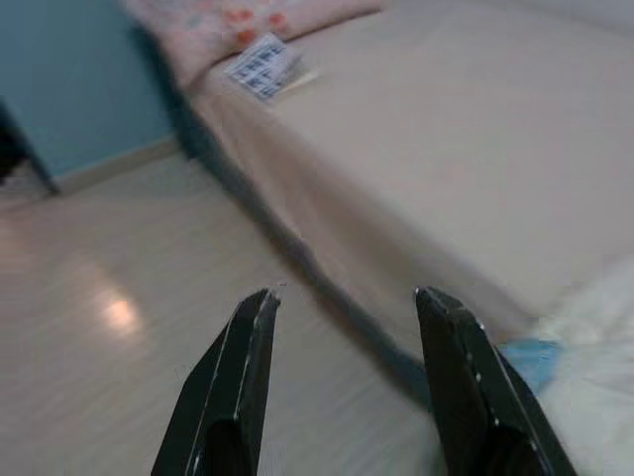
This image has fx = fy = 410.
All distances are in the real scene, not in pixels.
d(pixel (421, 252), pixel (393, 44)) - 60.0 cm
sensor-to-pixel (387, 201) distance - 53.5 cm
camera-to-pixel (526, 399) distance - 7.1 cm
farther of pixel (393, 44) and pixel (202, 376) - pixel (393, 44)
